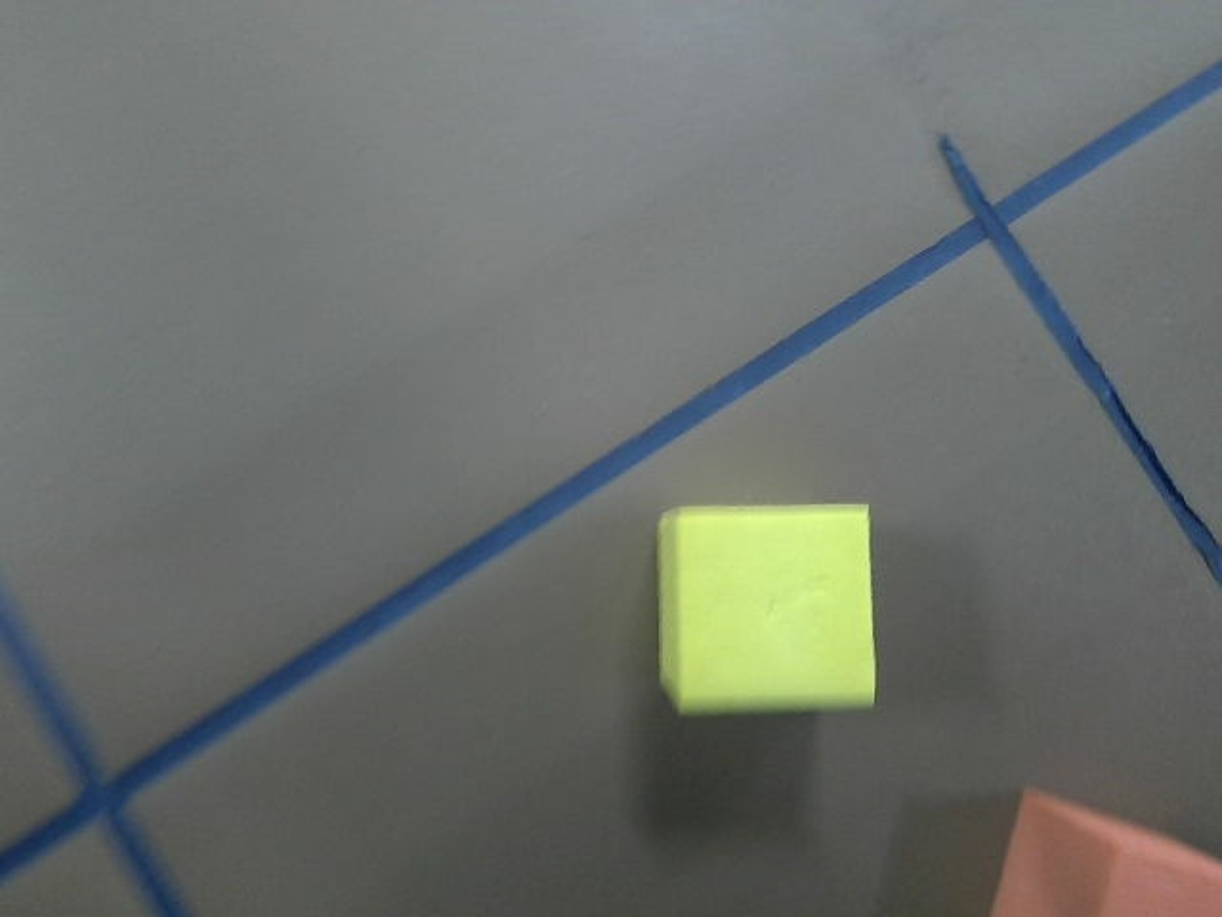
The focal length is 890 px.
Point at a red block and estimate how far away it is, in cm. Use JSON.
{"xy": [1079, 860], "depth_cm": 29.7}
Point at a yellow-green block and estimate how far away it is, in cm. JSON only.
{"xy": [760, 583], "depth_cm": 28.1}
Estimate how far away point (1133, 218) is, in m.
0.362
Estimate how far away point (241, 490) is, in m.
0.335
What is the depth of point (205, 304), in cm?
34.0
